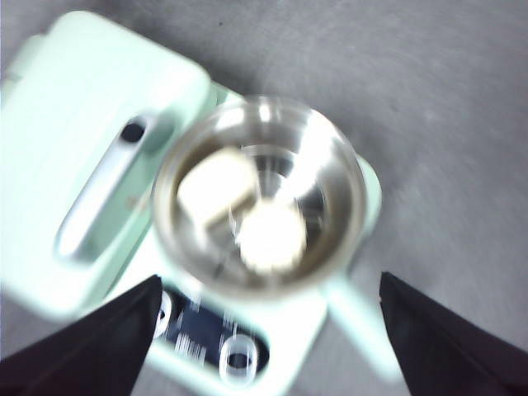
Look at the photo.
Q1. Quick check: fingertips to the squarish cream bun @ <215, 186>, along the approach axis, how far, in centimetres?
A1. 16.0 centimetres

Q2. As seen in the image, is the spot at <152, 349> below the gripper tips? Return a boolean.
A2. true

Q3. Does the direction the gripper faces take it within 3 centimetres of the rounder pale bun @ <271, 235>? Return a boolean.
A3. false

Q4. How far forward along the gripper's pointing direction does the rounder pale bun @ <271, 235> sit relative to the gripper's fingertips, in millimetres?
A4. 152 millimetres

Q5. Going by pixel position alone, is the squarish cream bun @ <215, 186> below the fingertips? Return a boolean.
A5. false

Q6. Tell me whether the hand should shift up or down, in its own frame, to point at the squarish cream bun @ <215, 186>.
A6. down

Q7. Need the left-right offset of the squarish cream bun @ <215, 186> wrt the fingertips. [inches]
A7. left 1.7 inches

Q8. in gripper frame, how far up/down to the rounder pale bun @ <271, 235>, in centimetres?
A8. down 5.9 centimetres

